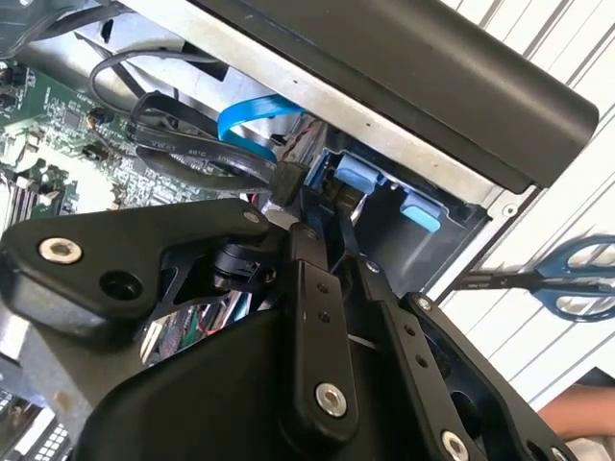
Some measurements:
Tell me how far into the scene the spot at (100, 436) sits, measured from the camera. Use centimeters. approximately 5.2 cm
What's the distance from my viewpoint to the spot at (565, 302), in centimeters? approximately 34.2 cm
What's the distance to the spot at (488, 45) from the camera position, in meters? approximately 0.121 m
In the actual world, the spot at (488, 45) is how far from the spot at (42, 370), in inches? approximately 5.7 in
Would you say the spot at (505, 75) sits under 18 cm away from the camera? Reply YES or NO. YES
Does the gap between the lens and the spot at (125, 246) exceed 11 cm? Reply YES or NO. NO
